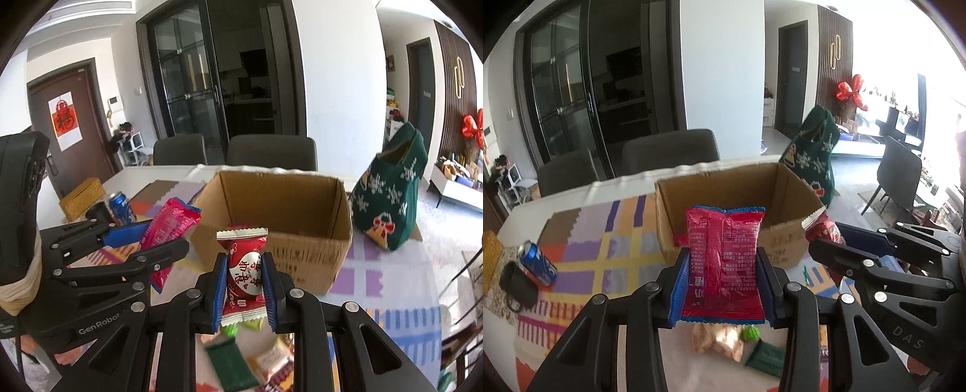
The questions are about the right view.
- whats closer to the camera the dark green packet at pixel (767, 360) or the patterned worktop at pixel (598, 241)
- the dark green packet
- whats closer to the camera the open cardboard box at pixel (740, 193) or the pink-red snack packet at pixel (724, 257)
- the pink-red snack packet
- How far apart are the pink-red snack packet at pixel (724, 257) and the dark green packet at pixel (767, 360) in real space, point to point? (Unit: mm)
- 218 millimetres
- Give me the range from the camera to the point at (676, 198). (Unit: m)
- 0.318 metres
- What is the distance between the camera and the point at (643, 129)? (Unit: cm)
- 286.0 centimetres
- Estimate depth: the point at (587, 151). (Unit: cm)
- 63.3 centimetres
